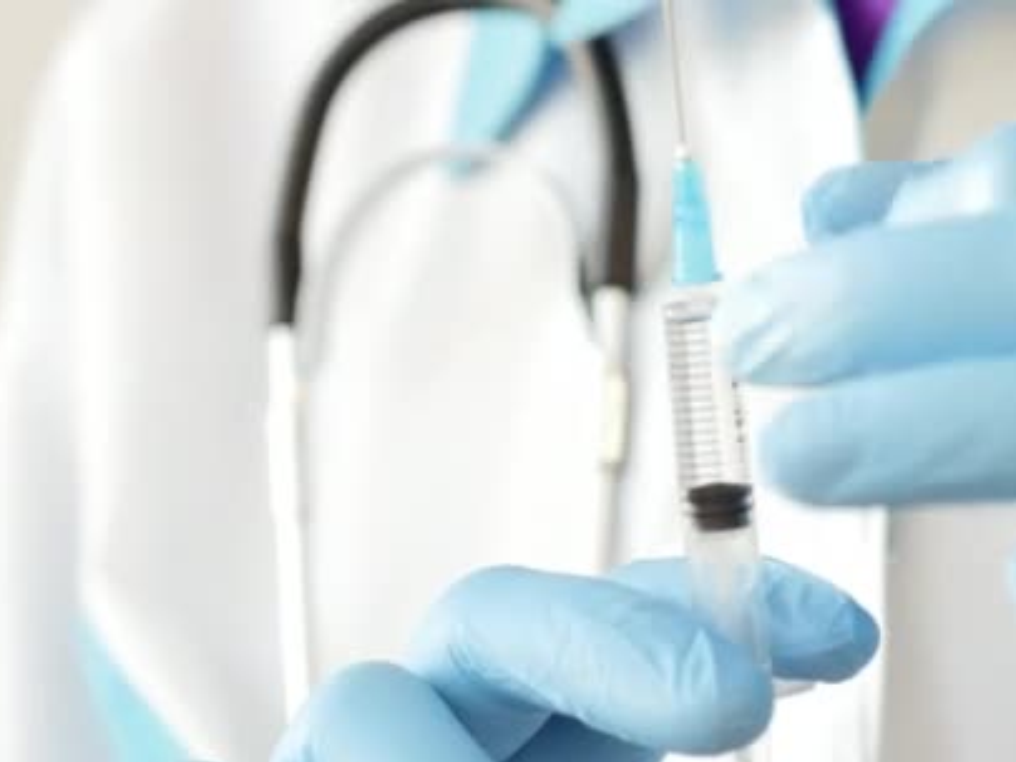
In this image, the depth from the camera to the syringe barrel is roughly 46.8 centimeters.
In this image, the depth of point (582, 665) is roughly 46.7 centimeters.
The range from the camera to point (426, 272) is 62.8 centimeters.
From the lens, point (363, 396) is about 62.3 centimeters away.
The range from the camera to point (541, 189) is 61.9 centimeters.
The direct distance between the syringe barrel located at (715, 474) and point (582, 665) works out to 3.4 centimeters.
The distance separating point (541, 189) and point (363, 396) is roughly 5.3 centimeters.
